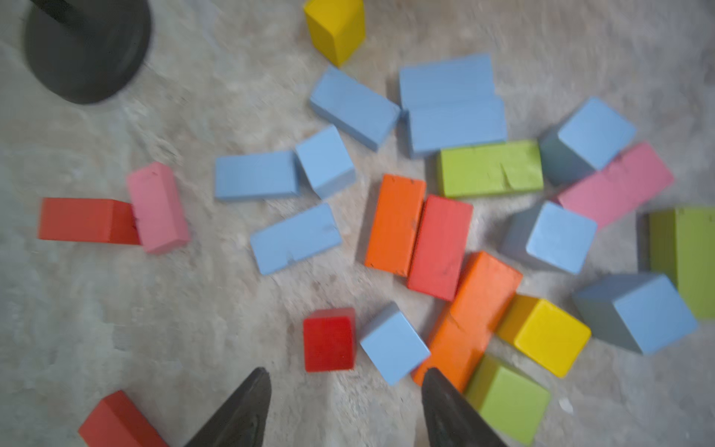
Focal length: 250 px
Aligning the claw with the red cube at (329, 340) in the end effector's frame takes 1.1 centimetres left and 3.1 centimetres down.
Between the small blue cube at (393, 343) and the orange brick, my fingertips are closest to the small blue cube.
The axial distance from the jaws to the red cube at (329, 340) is 4.2 centimetres.
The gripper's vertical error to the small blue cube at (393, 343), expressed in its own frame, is 2.9 centimetres down.
